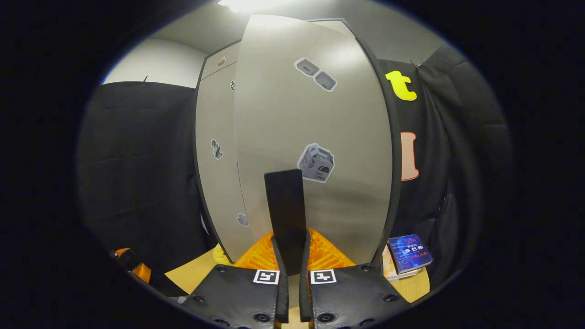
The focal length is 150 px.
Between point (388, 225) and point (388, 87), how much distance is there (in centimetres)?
30.5

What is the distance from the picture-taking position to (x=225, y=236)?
1.325ft

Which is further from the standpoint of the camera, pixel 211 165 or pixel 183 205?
pixel 183 205

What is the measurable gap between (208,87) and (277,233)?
1.557ft

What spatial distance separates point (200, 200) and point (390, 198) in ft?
4.372

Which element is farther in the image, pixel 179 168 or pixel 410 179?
pixel 179 168

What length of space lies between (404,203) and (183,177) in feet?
5.792

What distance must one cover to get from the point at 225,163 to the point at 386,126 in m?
0.356

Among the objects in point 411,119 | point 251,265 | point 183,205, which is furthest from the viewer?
point 183,205

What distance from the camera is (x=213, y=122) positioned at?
332 millimetres

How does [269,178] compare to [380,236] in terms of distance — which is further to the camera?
[380,236]

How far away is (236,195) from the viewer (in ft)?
1.139

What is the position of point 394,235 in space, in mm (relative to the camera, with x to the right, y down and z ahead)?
(723, 548, 774)

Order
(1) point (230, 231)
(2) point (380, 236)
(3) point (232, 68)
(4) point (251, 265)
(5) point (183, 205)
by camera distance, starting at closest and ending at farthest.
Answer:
1. (4) point (251, 265)
2. (2) point (380, 236)
3. (3) point (232, 68)
4. (1) point (230, 231)
5. (5) point (183, 205)

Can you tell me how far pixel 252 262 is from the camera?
7.6cm

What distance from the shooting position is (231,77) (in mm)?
300

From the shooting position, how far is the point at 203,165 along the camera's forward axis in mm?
369

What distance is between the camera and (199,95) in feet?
1.117

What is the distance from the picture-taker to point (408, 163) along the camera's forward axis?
0.699 meters

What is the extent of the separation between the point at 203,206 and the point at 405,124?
168.3cm

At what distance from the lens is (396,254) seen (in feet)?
1.442

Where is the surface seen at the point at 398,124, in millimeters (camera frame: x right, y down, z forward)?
(184, -88, 201)

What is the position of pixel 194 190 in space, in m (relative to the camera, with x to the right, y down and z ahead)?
(-0.875, 0.222, 1.066)
